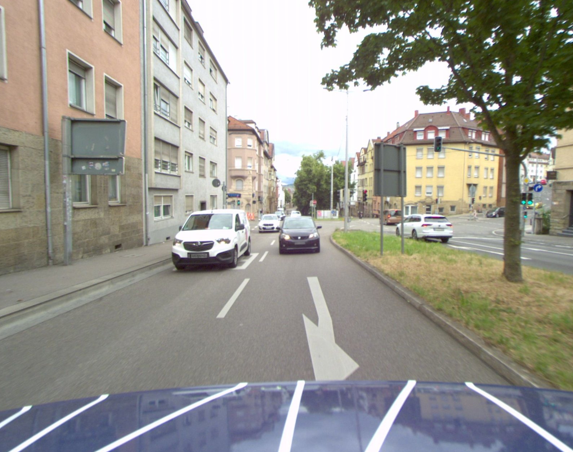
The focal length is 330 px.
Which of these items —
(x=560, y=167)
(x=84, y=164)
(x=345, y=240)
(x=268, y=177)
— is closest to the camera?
(x=84, y=164)

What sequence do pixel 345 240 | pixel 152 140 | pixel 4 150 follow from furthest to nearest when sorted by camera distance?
pixel 345 240 → pixel 152 140 → pixel 4 150

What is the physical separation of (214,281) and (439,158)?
53.9 m

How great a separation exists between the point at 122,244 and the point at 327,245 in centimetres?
927

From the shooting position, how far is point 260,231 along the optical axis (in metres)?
32.4

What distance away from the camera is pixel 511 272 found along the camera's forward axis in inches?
210

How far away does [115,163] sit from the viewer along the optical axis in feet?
29.5

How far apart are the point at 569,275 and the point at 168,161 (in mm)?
16650

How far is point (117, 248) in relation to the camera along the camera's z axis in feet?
42.2

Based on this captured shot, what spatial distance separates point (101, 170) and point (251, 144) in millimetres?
42847

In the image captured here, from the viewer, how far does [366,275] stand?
8.31 meters

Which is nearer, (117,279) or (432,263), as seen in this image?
(117,279)

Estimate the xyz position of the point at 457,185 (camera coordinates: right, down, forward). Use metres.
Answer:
(28.26, -6.70, 52.37)

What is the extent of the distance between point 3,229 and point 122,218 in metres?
5.08

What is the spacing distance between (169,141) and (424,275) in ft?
46.9

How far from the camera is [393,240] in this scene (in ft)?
50.5

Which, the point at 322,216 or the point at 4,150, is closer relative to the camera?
the point at 4,150

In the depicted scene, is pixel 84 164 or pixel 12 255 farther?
pixel 84 164

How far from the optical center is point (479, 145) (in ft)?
170

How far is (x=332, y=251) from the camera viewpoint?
13.9 meters

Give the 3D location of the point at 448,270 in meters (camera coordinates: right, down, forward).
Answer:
(4.03, 1.09, 7.95)

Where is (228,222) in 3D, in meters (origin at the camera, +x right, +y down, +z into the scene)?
(-1.93, -0.13, 11.28)

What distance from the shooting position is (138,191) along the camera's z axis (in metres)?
14.1
